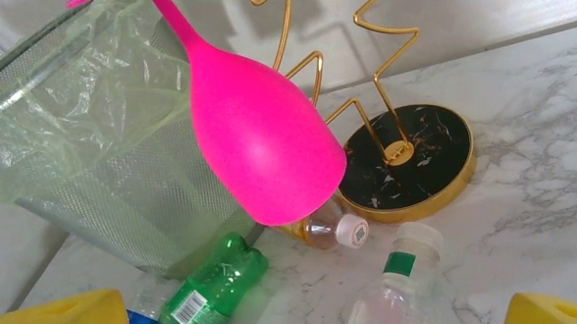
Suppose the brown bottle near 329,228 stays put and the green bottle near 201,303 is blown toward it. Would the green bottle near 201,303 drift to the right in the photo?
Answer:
yes
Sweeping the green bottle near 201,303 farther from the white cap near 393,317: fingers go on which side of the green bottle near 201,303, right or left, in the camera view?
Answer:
right
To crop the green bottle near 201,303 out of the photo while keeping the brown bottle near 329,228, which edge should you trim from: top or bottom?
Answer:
bottom
